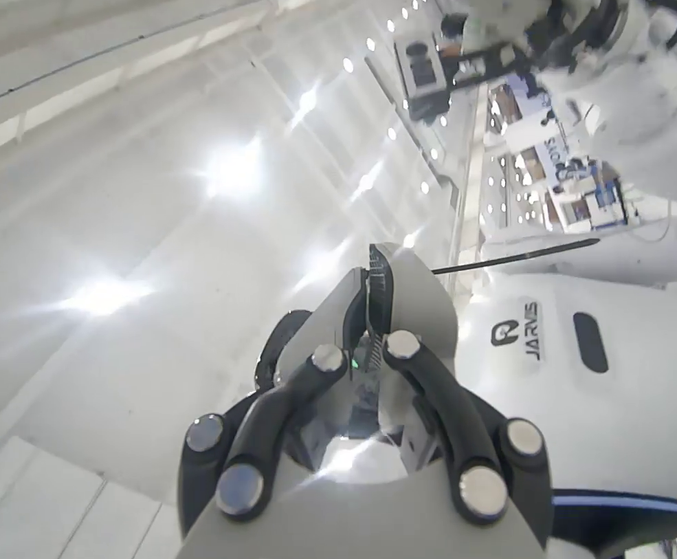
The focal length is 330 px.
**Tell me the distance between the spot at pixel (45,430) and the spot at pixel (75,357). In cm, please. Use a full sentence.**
distance from the spot at pixel (45,430) to the spot at pixel (75,357) is roughly 62.5 cm

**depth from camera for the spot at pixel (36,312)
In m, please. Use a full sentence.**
The spot at pixel (36,312) has a depth from the camera of 2.838 m.

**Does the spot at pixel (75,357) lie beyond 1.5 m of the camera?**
yes

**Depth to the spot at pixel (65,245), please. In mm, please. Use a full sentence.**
Looking through the camera, the spot at pixel (65,245) is about 3021 mm away.

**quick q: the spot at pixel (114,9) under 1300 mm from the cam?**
no

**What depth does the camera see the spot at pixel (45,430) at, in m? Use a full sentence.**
Looking through the camera, the spot at pixel (45,430) is about 2.731 m away.

